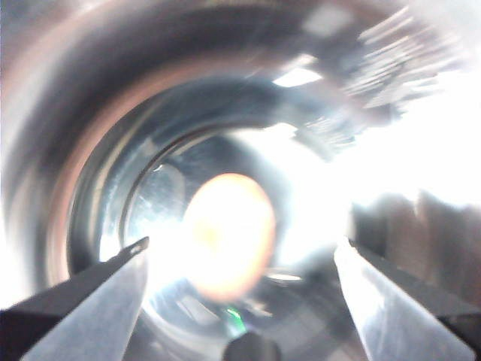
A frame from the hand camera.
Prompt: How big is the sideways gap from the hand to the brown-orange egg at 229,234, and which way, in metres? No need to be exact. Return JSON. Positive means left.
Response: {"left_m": 0.01}

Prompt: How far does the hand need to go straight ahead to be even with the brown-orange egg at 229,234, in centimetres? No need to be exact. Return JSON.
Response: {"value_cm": 7}

